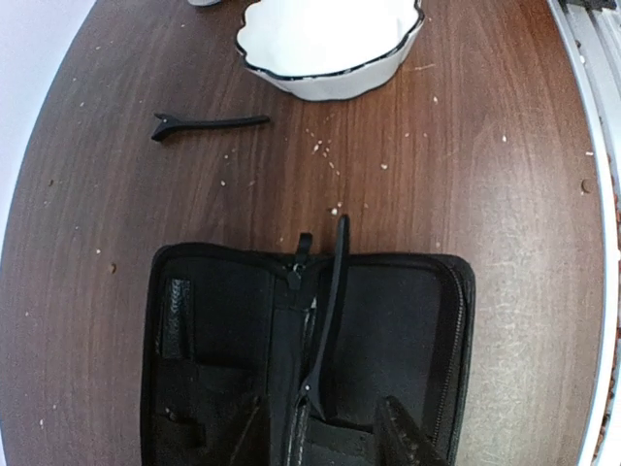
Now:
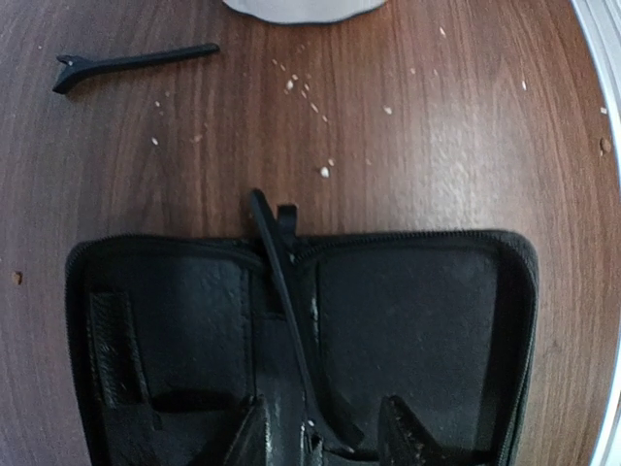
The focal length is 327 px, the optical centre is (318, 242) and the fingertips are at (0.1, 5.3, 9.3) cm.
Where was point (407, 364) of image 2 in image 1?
[372, 352]
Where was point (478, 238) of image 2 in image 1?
[430, 260]
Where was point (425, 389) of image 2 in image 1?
[384, 374]
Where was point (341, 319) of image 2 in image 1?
[331, 314]
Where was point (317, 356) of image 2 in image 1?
[312, 340]
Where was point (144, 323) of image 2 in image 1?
[200, 303]
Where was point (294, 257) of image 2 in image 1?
[305, 267]
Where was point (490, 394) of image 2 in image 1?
[432, 382]
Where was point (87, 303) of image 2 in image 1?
[164, 285]
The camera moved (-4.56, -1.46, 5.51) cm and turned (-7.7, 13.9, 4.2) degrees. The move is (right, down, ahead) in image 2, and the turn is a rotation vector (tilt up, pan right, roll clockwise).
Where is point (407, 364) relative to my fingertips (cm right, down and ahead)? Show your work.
In image 1: (372, 352)
Lens distortion: small
Corrected for the turn = (372, 352) rotated by (7.7, -13.9, -4.2) degrees = (298, 303)
Disparity in x = 298 - 407 = -109 px
Pixels from centre = 298 - 318 = -20 px
Depth = (focal length · move right - pixels from centre · move ahead) / disparity = (327 · (-4.56) - (-20) · 5.51) / (-109) = (-1491.12 - (-110.2)) / (-109) = -1380.92 / (-109) = 12.7 cm
Right of the camera ≈ 3.7 cm
Down from the camera ≈ 5.1 cm
From the fingertips = (right, down, depth) - fingertips = (3.7, 5.1, 12.7) - (0.1, 5.3, 9.3) = (3.6, -0.2, 3.4) cm
Would the fingertips close on that exact spot? no
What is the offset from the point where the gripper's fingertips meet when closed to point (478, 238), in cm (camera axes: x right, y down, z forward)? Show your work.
In image 1: (430, 260)
Lens distortion: large, but it mostly cancels out here
Corrected for the turn = (430, 260) rotated by (7.7, -13.9, -4.2) degrees = (346, 211)
Disparity in x = 346 - 478 = -132 px
Pixels from centre = 346 - 318 = 28 px
Depth = (focal length · move right - pixels from centre · move ahead) / disparity = (327 · (-4.56) - 28 · 5.51) / (-132) = (-1491.12 - 154.28) / (-132) = -1645.4 / (-132) = 12.5 cm
Right of the camera ≈ 6.7 cm
Down from the camera ≈ -0.2 cm
From the fingertips = (right, down, depth) - fingertips = (6.7, -0.2, 12.5) - (0.1, 5.3, 9.3) = (6.6, -5.5, 3.2) cm
Would the fingertips close on that exact spot? no
